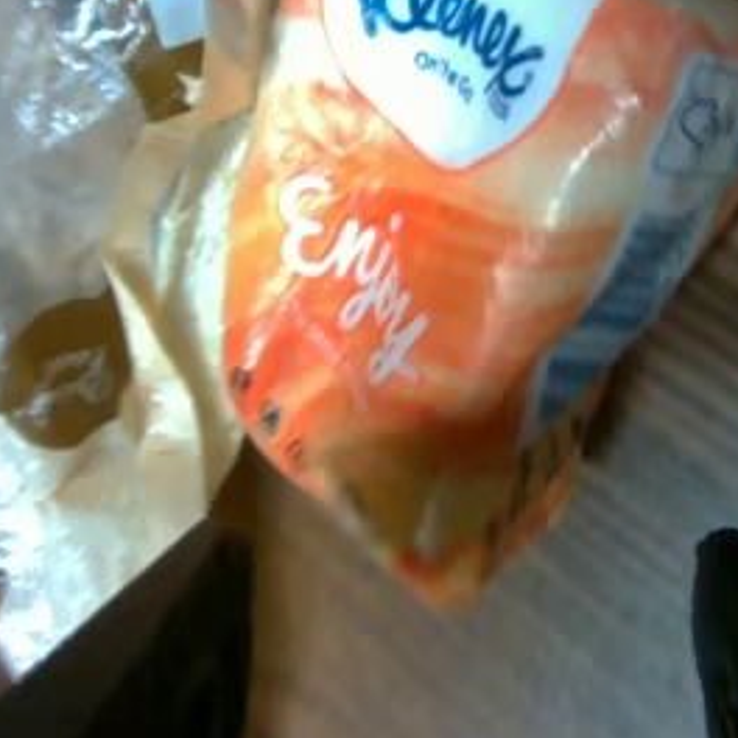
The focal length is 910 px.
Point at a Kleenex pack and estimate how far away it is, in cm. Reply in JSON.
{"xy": [479, 219], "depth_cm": 9.3}
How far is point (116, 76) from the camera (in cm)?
11.7
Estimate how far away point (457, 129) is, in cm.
9.3
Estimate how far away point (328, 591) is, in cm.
16.0
